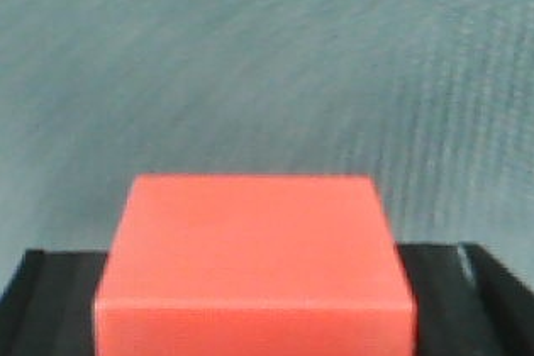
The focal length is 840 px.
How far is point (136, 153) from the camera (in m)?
0.15
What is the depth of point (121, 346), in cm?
8.6
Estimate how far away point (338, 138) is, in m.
0.15
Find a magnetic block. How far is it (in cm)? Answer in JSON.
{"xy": [255, 307], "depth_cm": 8.5}
